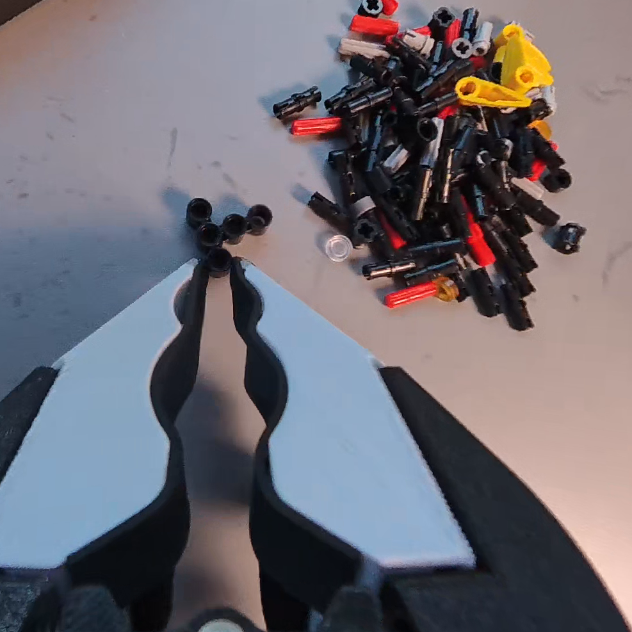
What depth does the camera see the small black bush at x=217, y=257 at?
14.8 centimeters
Find the distance between the surface at x=376, y=512 and the small black bush at x=217, y=257.
9.6 centimeters
What's the 3D distance the surface at x=556, y=238 to the surface at x=518, y=301?
2.9 centimeters
Of the surface at x=248, y=296 and the surface at x=433, y=43, which has the smaller depth?
the surface at x=248, y=296
How far does the camera sit from the surface at x=518, y=301?
17.6 centimeters
